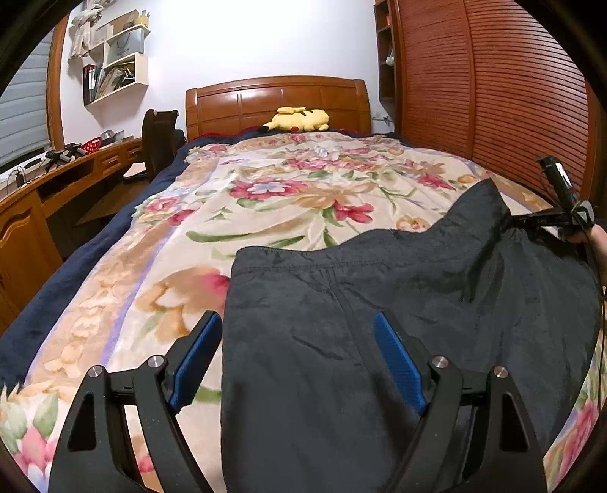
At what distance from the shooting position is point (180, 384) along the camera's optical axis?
0.204 feet

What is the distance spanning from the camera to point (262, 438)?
0.376 ft

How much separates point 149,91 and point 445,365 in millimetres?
2094

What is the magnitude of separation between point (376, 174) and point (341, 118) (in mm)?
1234

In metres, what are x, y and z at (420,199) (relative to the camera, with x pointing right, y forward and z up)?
(0.300, 0.506, 0.138)

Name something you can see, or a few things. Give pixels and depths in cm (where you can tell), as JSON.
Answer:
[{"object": "wooden headboard", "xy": [277, 102], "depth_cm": 143.9}, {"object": "black garment", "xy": [379, 303]}, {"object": "floral blanket", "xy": [265, 197], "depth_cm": 52.9}]

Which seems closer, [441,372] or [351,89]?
[441,372]

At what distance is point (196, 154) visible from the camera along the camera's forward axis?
1.144m

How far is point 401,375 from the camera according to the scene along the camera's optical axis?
0.077 meters

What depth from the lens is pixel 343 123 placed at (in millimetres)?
1596

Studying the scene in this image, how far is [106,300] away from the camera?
0.256 metres

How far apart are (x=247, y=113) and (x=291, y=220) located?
1.420m

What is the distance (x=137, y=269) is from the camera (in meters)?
0.316

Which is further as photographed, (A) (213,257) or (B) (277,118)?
(B) (277,118)

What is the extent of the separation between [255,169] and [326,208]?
16.12 inches

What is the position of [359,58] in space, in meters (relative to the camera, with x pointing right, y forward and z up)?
(0.518, 1.389, 1.655)

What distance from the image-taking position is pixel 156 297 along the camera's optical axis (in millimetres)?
261

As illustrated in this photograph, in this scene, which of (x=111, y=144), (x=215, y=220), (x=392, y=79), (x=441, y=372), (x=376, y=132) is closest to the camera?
(x=441, y=372)
